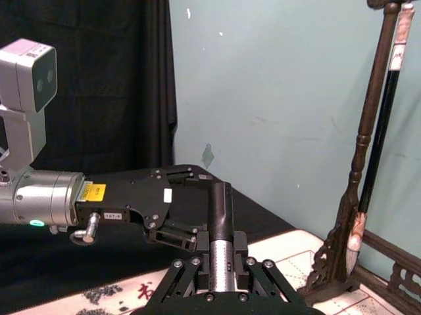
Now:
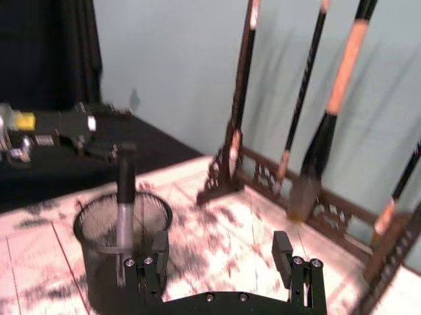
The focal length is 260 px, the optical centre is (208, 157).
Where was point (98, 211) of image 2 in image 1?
out of view
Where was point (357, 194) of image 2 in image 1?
out of view
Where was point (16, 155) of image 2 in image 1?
[79, 234]
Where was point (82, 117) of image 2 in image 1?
[155, 188]
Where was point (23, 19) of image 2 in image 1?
[112, 83]
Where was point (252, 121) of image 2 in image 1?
hidden
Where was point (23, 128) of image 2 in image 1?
[92, 202]
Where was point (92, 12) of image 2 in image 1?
[171, 73]
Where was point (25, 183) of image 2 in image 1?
[90, 255]
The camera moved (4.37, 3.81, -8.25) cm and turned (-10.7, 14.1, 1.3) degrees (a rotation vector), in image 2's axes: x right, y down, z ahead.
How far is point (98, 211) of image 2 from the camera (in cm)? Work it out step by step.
Same point in image 1: out of view, so can't triangulate
Estimated depth ≈ 26.5 cm
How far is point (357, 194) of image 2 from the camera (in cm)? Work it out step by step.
Same point in image 1: out of view, so can't triangulate
Estimated depth ≈ 37.7 cm
